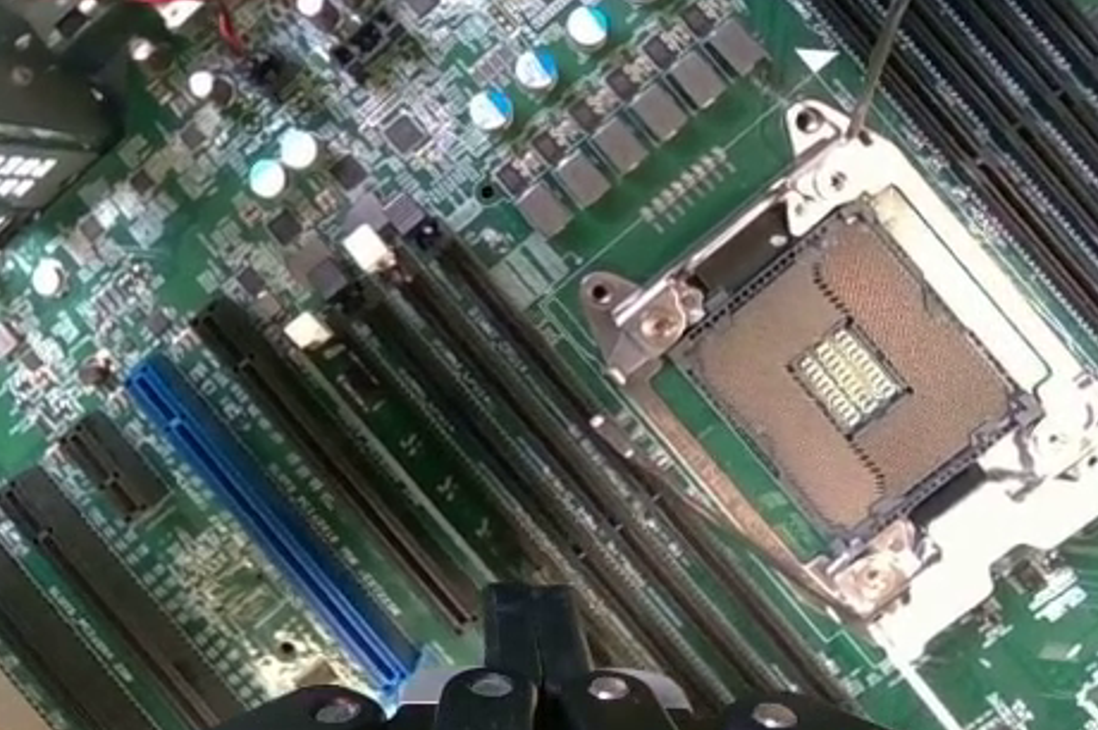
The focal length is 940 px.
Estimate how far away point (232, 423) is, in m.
0.214
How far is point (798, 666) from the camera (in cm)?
20.2
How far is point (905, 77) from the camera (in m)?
0.192
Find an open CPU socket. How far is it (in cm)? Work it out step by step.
Position in the image: (858, 368)
Endpoints: (768, 467), (1000, 265)
Span in the image = √((1000 - 768)² + (467 - 265)²) = 308 px
Real span ≈ 6.4 cm
Depth = focal length × real span / span in the image = 940 × 6.4 / 308 = 19.5 cm
